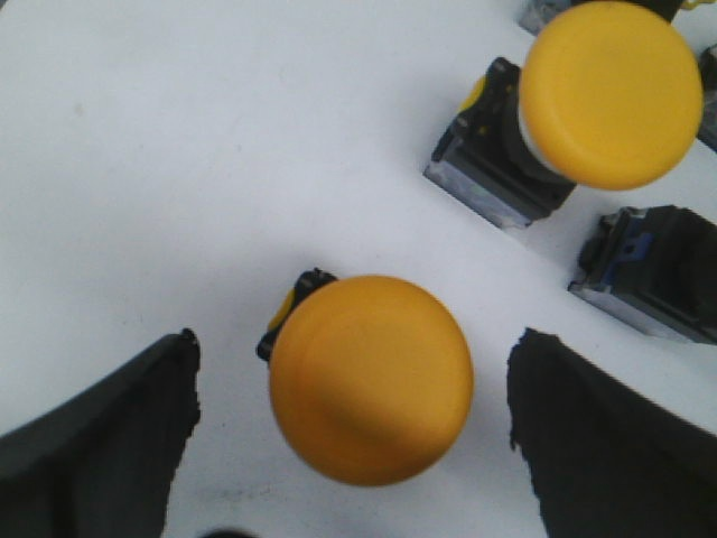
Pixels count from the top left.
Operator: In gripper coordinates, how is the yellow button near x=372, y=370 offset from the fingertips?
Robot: right: 0.003 meters / up: 0.015 meters / back: 0.010 meters
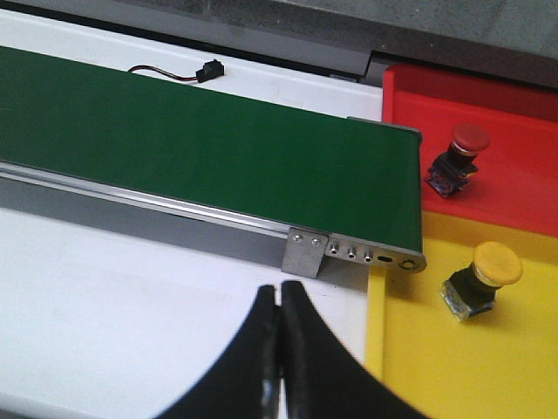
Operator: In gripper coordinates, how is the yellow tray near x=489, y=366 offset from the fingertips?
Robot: right: 0.175 meters / down: 0.184 meters / forward: 0.186 meters
